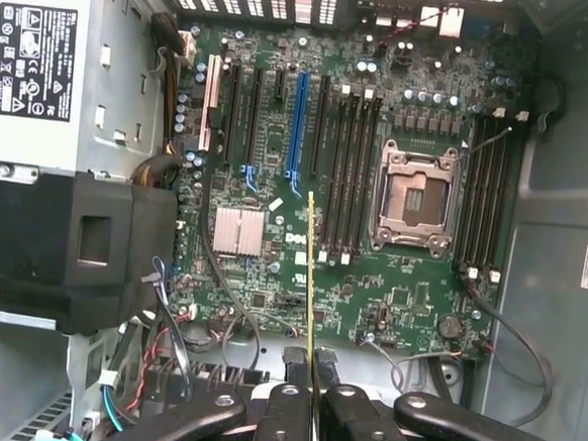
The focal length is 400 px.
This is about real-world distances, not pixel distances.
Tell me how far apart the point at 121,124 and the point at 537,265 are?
342 millimetres

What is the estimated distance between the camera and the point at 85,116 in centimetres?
23.8

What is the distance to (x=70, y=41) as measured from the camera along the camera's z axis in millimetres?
228

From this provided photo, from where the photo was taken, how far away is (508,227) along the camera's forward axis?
370 mm

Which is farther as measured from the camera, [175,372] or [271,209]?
[271,209]

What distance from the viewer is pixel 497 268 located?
0.365m

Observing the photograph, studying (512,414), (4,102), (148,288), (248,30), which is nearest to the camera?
(4,102)

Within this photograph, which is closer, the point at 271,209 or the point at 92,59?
the point at 92,59

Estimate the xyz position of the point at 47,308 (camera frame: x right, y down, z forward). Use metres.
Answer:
(-0.155, 0.055, 0.242)

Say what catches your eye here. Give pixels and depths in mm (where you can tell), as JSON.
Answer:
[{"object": "ram", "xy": [310, 279]}, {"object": "green motherboard", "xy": [385, 289], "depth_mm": 376}, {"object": "black power supply block", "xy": [61, 248], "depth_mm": 231}]

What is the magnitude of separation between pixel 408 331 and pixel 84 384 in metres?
0.279

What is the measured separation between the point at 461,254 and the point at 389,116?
143mm

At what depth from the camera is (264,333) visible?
39.0cm

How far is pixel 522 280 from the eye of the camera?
0.343m

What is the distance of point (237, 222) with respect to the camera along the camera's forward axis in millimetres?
369

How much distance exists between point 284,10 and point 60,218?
0.246m

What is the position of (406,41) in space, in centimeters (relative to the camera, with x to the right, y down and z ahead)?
(10.1, -16.0, 36.3)

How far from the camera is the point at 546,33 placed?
316 mm
